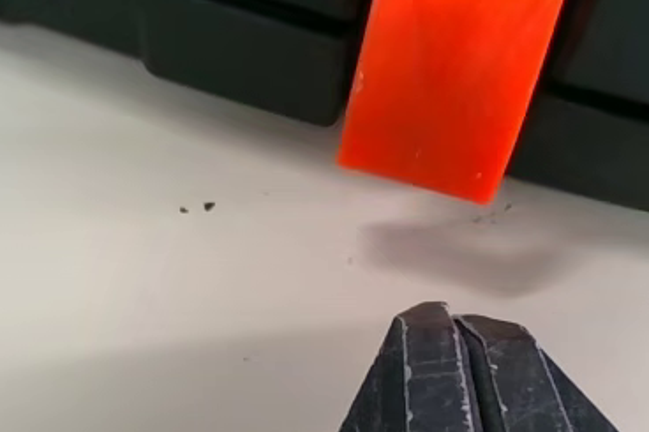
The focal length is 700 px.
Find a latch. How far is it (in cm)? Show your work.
Location: (452, 67)
Edges: (360, 44), (531, 96)
Apparent size = sqrt((531 - 360)^2 + (96 - 44)^2) = 179 px
True size: about 2.9 cm
Distance = focal length * true size / apparent size = 700 * 2.9 / 179 = 11.3 cm
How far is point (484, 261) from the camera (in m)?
0.139
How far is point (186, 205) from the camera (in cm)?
13.1
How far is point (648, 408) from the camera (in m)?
0.131
